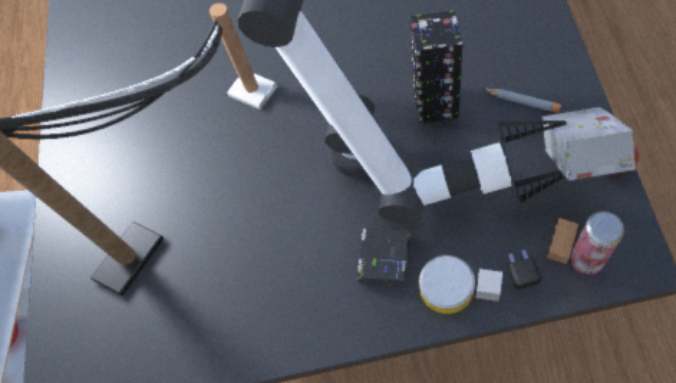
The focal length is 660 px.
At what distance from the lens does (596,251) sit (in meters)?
0.912

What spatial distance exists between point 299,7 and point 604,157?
1.542 ft

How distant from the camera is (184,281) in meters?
1.091

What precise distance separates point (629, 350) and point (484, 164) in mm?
894

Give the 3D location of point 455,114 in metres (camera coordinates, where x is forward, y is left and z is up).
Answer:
(1.142, -0.208, 0.137)

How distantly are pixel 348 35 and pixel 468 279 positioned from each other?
550mm

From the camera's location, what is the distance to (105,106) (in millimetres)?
914

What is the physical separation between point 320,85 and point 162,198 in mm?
420

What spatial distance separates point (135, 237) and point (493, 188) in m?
0.580

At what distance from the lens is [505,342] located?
1.628 metres

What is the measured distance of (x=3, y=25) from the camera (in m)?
2.319

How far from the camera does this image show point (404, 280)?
1.014m

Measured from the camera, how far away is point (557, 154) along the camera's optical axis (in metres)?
0.967

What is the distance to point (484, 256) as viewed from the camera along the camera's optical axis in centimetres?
103.8

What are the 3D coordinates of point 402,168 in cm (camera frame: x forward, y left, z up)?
(99.1, -9.9, 3.5)

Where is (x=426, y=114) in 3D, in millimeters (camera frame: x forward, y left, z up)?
(1135, -156, 135)

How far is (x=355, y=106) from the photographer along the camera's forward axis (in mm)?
913
